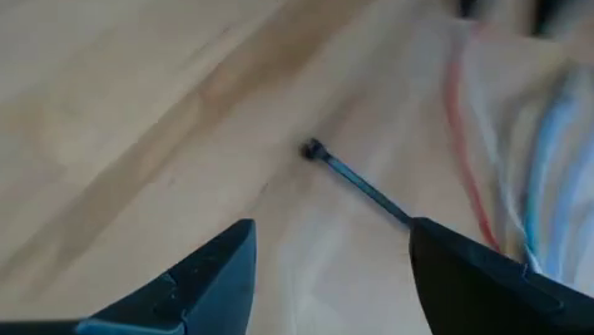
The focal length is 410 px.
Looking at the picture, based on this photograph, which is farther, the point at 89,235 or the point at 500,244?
the point at 500,244

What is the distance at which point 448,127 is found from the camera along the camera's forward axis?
214mm

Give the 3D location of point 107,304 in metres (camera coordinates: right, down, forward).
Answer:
(-0.064, 0.046, 0.136)

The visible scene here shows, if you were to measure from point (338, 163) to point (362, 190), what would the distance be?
0.016m

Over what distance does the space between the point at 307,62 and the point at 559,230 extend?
159 millimetres

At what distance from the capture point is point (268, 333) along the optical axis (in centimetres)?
14.9

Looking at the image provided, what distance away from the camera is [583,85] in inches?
10.51

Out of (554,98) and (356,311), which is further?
(554,98)

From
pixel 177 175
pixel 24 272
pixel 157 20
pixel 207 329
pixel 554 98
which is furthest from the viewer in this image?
pixel 554 98

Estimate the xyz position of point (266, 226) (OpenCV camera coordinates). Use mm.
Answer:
(-12, 24, 163)

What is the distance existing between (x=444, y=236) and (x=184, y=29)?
14.8cm

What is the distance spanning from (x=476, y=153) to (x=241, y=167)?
0.127 meters

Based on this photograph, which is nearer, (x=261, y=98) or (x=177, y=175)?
(x=177, y=175)

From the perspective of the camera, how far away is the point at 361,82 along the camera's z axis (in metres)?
0.207

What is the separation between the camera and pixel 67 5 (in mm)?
171

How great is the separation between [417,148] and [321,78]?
0.059 metres

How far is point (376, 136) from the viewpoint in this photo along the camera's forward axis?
0.647 feet

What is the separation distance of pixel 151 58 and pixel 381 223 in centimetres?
12.3

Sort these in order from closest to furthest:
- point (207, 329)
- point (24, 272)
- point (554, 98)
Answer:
point (207, 329) → point (24, 272) → point (554, 98)

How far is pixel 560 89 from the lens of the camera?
0.844 feet

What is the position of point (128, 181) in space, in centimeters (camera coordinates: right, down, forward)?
(-6.3, 0.5, 15.3)

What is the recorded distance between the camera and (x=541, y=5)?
0.532 feet

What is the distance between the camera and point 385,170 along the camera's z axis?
0.192 meters
